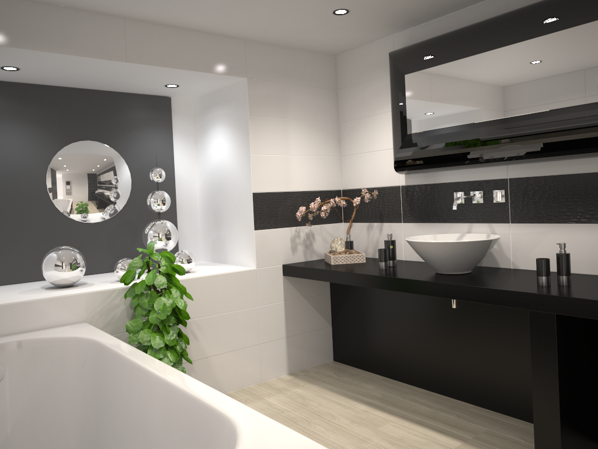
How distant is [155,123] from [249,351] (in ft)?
6.42

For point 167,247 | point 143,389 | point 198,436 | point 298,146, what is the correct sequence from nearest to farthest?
point 198,436 → point 143,389 → point 167,247 → point 298,146

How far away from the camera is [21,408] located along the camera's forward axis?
2664 mm

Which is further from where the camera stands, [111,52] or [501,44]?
[111,52]

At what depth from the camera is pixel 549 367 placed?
2373 millimetres

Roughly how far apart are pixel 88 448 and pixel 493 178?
108 inches

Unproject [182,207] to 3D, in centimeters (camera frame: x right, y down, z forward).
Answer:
(-98, 0, 437)

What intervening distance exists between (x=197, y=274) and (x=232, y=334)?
495 mm

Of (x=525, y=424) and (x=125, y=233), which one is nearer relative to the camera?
(x=525, y=424)

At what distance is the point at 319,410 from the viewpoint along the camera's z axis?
10.8ft

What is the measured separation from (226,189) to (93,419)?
6.55 feet

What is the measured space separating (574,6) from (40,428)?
3.47 metres

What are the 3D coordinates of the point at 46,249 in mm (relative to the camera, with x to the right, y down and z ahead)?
(-1801, 298, 3690)

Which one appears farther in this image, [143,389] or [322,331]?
[322,331]

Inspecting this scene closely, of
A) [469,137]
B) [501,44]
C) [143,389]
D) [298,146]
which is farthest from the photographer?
[298,146]

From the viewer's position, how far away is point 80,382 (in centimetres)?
266

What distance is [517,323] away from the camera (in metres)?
2.99

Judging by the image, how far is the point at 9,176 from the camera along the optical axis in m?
3.56

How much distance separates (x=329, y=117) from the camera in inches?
169

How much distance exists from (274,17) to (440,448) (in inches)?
108

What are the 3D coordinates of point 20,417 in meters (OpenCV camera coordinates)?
(-1.43, 1.08, 2.66)

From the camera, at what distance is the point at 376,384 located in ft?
12.0

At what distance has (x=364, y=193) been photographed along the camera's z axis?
13.1 ft
